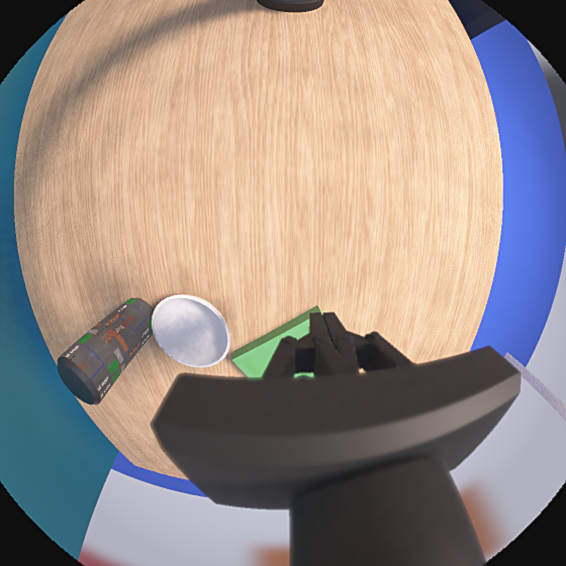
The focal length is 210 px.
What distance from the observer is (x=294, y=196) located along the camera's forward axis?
19.6 centimetres

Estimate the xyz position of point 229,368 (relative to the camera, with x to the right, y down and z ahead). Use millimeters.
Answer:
(-69, 111, 259)

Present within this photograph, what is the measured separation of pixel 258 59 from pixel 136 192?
0.199 metres

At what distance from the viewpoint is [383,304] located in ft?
0.784

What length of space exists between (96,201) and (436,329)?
49.3 centimetres

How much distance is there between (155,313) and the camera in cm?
19.9

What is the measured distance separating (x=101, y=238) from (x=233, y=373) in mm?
246

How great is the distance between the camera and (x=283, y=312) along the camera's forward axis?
0.235 metres

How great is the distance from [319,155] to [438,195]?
0.153m

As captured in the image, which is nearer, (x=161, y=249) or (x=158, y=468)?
(x=161, y=249)

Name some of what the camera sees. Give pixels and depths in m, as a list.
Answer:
- bowl (191, 331): 0.234 m
- can (105, 351): 0.134 m

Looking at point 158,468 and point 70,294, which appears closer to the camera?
point 70,294

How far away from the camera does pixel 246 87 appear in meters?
0.153

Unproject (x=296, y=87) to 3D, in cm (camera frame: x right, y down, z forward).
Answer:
(1.4, -20.0, 15.5)

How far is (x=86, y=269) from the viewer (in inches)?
8.06

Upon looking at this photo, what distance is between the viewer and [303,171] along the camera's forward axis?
0.188m

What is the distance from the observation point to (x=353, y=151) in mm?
181

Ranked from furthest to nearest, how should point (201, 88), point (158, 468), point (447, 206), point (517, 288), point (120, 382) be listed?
point (517, 288) → point (158, 468) → point (120, 382) → point (447, 206) → point (201, 88)
